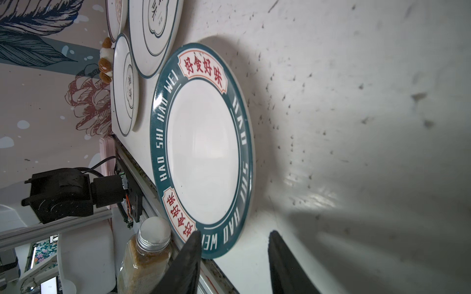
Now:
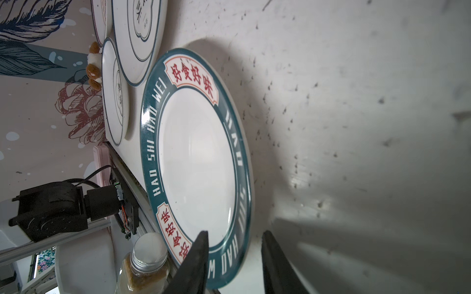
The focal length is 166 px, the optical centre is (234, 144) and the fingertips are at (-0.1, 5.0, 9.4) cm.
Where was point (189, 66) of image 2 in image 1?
[201, 58]
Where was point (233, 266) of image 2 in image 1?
[234, 234]
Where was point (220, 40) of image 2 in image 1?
[230, 37]
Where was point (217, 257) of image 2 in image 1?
[219, 231]
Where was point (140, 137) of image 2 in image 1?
[150, 125]
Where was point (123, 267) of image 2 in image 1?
[128, 248]
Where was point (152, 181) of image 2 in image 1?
[159, 168]
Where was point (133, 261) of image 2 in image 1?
[139, 240]
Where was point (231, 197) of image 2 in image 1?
[235, 176]
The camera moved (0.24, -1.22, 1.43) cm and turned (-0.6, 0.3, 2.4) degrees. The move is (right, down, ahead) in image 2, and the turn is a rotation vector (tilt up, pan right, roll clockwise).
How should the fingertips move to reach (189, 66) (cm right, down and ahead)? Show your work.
In image 1: (201, 58)
Lens distortion: small
With the camera's turn undone = (201, 58) rotated by (0.6, -0.3, -2.4) degrees = (196, 57)
Shift in y = 57 - 66 = -9 px, too small to triangulate
Depth by eye ≈ 11.6 cm
Right of the camera ≈ -3.2 cm
Down from the camera ≈ -5.2 cm
From the fingertips = (right, down, depth) - fingertips = (-3.2, -5.2, 11.6) - (-0.1, 5.0, 9.4) = (-3.1, -10.2, 2.2) cm
If I closed now, would that point be between the fingertips? no
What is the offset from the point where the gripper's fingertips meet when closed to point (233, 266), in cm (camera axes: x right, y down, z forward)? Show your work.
In image 1: (234, 234)
Lens distortion: small
With the camera's turn undone = (234, 234) rotated by (0.6, -0.3, -2.4) degrees = (237, 232)
Shift in y = 232 - 266 = -34 px
Pixels from centre = 232 - 144 = 88 px
Depth = (focal length × move down - pixels from centre × move ahead) / shift = (166 × (-1.22) - 88 × 1.43) / (-34) = (-202.52 - 125.84) / (-34) = -328.36 / (-34) = 9.7 cm
Right of the camera ≈ -0.1 cm
Down from the camera ≈ 6.7 cm
From the fingertips = (right, down, depth) - fingertips = (-0.1, 6.7, 9.7) - (-0.1, 5.0, 9.4) = (0.0, 1.7, 0.3) cm
If I closed now, would that point be between the fingertips? maybe
